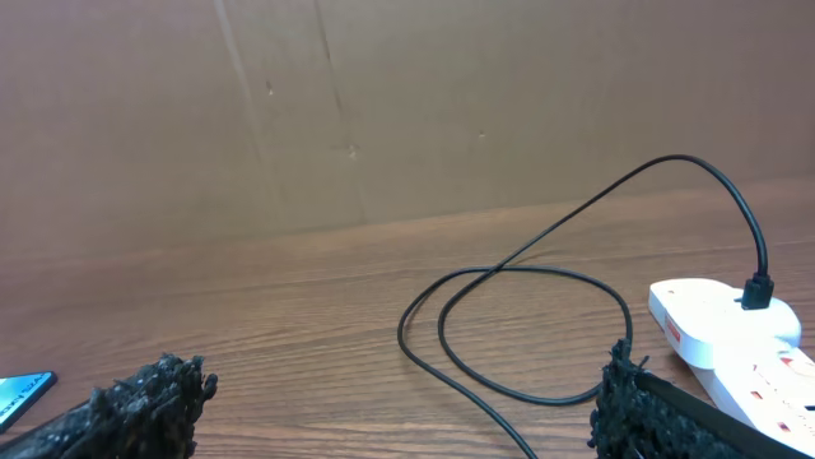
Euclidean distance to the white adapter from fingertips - 0.28 m
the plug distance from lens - 0.26 m
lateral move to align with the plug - right by 0.23 m
